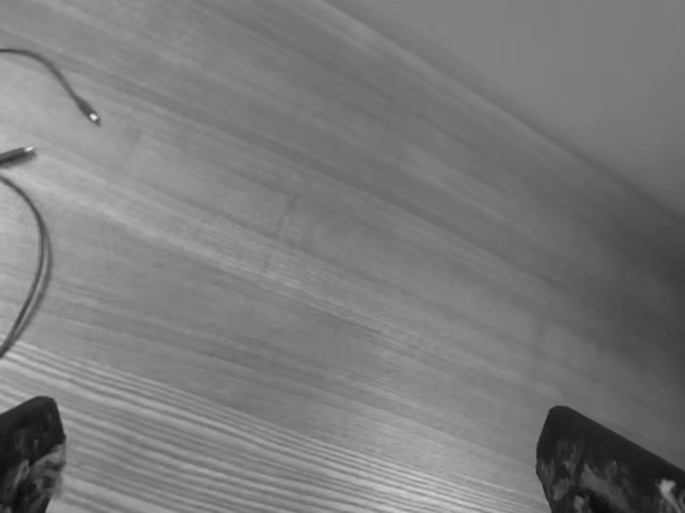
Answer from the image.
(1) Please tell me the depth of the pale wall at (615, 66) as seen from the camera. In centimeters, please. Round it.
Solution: about 64 centimeters
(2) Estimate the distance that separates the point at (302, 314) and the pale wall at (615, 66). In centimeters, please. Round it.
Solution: about 51 centimeters
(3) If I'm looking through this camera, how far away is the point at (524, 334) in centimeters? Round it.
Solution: about 65 centimeters
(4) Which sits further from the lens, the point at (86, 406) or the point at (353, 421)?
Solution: the point at (353, 421)
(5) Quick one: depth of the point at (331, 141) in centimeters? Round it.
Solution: about 58 centimeters
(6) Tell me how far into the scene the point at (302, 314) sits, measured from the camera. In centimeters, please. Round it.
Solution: about 51 centimeters
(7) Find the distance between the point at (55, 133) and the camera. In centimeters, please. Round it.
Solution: about 43 centimeters
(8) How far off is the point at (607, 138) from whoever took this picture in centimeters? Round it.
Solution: about 77 centimeters
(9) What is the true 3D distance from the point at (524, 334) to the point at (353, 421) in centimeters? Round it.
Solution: about 27 centimeters
